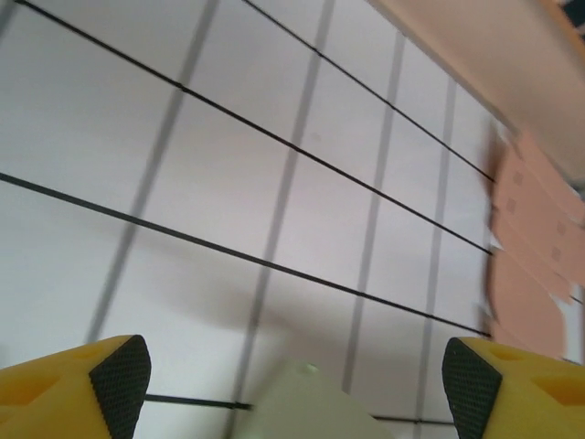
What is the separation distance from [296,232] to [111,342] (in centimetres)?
21.4

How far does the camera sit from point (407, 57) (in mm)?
407

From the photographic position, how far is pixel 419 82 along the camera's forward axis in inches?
16.26

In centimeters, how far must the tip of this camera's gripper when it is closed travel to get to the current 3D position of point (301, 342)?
19.8

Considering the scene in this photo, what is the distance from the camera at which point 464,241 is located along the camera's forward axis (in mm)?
425

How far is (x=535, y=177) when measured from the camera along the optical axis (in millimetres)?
533

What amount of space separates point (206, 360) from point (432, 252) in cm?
26.4

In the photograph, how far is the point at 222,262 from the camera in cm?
25.5

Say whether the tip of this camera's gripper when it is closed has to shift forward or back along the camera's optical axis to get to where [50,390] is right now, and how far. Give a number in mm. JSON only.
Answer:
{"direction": "back", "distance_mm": 29}

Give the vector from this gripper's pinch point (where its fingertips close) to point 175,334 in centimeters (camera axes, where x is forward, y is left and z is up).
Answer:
(13.7, 7.6, -3.8)

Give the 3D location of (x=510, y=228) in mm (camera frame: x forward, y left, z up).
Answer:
(485, -297, -9)

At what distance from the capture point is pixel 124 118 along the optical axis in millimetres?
230

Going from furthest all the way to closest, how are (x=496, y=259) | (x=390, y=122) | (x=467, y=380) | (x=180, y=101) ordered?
(x=496, y=259) → (x=390, y=122) → (x=180, y=101) → (x=467, y=380)

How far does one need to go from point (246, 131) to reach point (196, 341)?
0.515 feet

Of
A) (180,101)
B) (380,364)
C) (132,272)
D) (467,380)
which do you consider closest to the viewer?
(467,380)

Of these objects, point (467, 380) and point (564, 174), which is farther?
point (564, 174)

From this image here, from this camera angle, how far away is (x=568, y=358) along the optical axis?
1.774 feet

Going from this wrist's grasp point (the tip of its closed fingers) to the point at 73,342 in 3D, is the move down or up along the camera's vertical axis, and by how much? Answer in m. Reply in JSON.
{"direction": "down", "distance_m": 0.033}

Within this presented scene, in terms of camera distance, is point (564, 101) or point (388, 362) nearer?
point (388, 362)

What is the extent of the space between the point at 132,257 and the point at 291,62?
20.7cm

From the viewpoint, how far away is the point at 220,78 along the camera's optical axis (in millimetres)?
272

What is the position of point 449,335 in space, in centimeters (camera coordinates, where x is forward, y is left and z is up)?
(38.8, -17.1, -12.3)

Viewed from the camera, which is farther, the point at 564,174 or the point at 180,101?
the point at 564,174

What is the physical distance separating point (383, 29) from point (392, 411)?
1.266 ft

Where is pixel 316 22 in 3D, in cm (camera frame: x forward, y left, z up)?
(33.4, -2.4, 18.5)

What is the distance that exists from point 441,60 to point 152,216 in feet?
1.321

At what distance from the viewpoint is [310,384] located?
0.920 feet
